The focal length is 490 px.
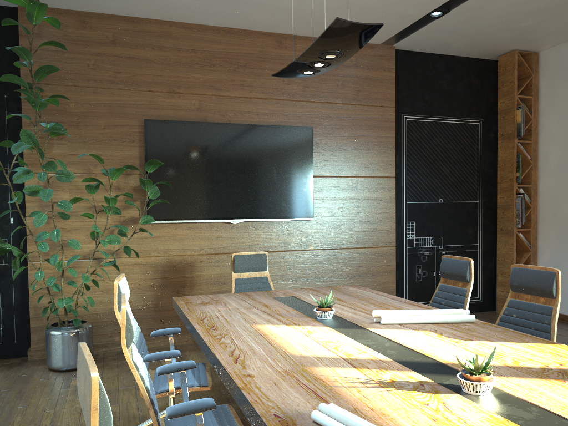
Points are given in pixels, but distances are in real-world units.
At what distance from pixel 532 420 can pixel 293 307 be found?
7.28ft

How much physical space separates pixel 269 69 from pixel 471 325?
4.11 metres

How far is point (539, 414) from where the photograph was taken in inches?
68.9

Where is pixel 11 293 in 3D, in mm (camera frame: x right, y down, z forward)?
(-2904, 613, 5245)

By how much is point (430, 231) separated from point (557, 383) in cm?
505

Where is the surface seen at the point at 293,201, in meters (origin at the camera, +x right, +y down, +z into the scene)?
(0.11, -0.43, 6.08)

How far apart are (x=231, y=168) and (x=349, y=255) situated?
1.93 metres

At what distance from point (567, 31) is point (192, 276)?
5.51 metres

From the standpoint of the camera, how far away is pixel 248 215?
5.90 meters

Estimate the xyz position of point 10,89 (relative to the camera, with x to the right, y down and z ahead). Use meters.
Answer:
(-2.88, -1.54, 5.16)

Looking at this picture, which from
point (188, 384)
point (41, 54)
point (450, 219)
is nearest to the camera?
point (188, 384)

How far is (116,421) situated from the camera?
3.63 metres

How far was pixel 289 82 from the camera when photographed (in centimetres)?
607

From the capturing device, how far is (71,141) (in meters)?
5.29

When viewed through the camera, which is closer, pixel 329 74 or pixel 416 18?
pixel 416 18

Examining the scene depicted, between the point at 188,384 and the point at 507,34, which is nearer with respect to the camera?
the point at 188,384

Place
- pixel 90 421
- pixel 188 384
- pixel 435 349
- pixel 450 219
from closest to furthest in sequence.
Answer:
pixel 90 421
pixel 435 349
pixel 188 384
pixel 450 219

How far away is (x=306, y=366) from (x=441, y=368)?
624 mm

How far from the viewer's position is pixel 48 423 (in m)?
3.61

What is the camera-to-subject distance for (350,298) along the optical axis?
4.10m

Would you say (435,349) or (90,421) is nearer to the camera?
(90,421)

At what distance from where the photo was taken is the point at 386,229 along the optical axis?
6.61 m

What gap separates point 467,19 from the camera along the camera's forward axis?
5.66m
